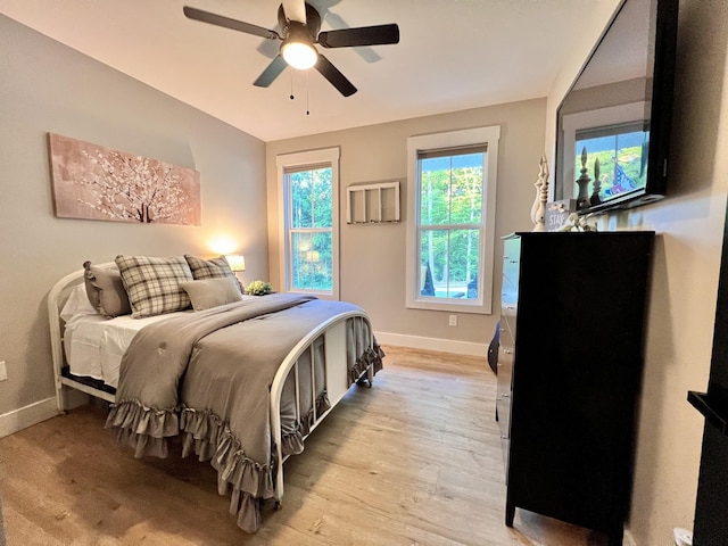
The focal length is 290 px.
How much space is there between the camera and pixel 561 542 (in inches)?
47.6

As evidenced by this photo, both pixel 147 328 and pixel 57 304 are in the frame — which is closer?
pixel 147 328

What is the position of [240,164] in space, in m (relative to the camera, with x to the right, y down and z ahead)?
(-1.53, -1.35, 3.59)

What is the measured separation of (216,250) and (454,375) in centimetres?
286

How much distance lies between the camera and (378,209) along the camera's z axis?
3432 mm

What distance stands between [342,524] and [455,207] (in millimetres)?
2876

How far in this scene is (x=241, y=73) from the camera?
2398mm

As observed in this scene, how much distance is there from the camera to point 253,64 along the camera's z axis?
2.28m

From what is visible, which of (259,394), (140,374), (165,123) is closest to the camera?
(259,394)

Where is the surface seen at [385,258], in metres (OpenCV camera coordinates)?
(0.25, -0.17, 3.49)

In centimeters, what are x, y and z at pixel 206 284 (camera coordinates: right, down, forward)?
(-123, 9, 226)

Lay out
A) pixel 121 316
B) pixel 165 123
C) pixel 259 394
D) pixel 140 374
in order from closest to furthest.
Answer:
pixel 259 394
pixel 140 374
pixel 121 316
pixel 165 123

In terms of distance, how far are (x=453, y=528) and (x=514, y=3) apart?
2.78 m

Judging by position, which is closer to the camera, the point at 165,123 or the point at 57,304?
the point at 57,304

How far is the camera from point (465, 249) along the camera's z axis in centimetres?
320

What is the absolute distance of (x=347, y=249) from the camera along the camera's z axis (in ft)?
12.0

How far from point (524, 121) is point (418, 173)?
112 cm

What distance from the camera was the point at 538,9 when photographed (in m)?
1.74

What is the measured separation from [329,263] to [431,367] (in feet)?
6.11

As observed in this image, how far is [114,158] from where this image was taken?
7.64 ft

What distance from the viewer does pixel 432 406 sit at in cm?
220

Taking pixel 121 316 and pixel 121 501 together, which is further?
pixel 121 316

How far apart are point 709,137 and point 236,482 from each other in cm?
197
